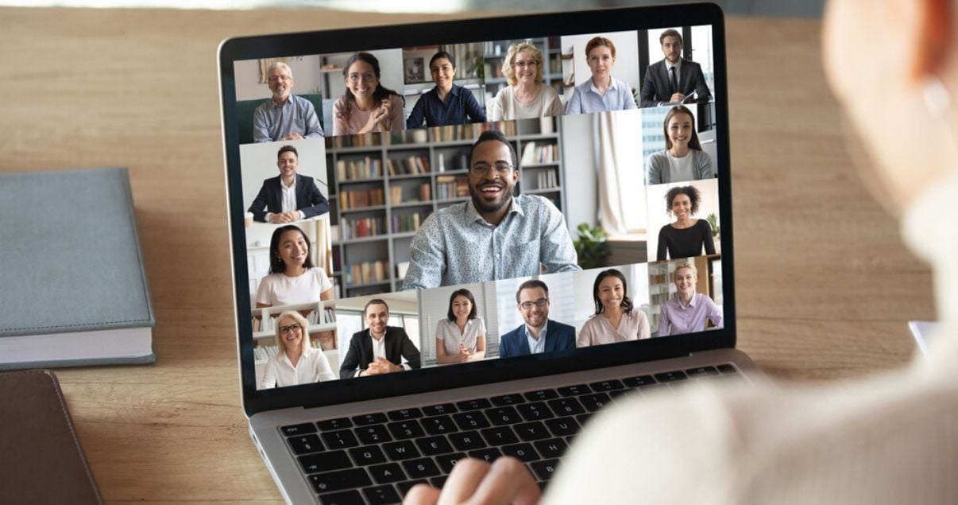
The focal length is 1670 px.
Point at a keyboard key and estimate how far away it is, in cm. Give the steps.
Position in the image: (339, 480)
Opposite edges: (310, 482), (368, 477)
Apparent size = √((368 − 310)² + (482 − 477)²) = 58 px
Actual size ≈ 3.0 cm
Distance = focal length × actual size / apparent size = 1670 × 3.0 / 58 = 86.4 cm
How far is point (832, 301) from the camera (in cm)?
107.7
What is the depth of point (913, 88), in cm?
54.6
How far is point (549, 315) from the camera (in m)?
0.963
